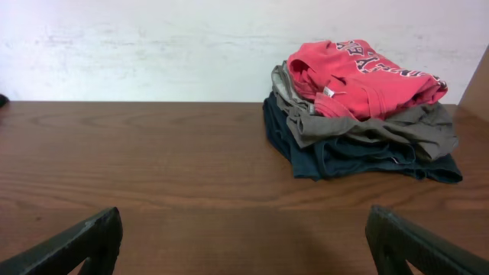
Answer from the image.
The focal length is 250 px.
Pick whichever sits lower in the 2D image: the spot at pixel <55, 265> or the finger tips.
the spot at pixel <55, 265>

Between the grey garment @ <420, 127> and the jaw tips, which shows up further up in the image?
the grey garment @ <420, 127>

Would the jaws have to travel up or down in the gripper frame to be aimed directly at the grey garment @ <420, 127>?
down

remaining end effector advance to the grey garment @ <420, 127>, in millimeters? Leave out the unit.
253

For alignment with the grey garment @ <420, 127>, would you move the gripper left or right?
right

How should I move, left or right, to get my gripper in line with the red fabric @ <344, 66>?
right

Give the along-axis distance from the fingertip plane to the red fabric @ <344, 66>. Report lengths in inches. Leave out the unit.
13.9

